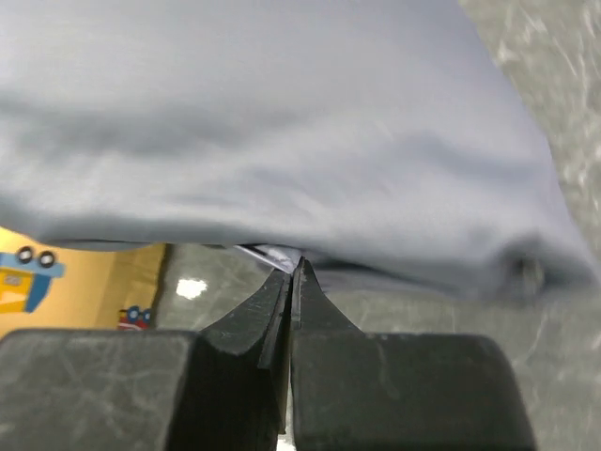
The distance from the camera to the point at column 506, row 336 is 35.5 centimeters.
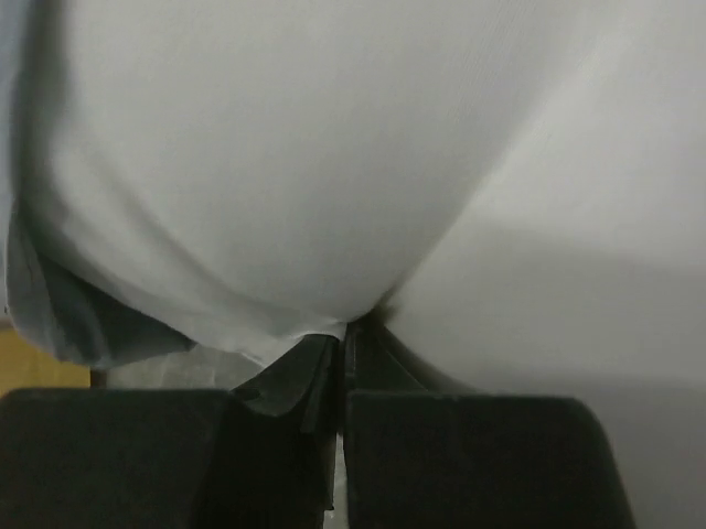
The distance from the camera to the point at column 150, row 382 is 33.3 centimeters.
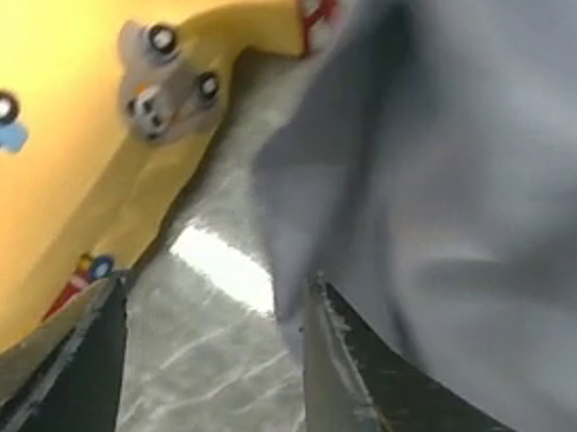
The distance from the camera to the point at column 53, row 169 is 41.3 centimeters.
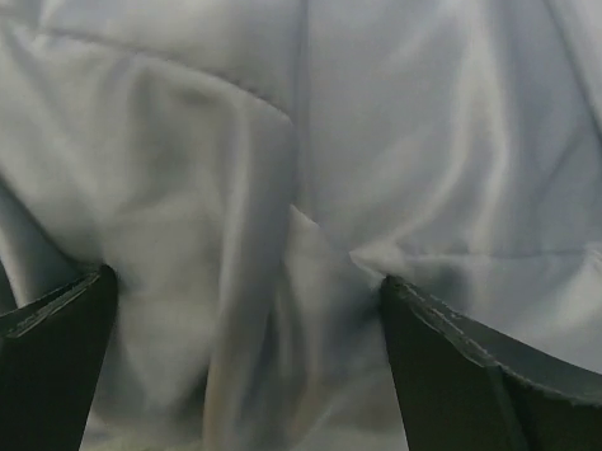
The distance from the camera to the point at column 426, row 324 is 11.2 centimeters.
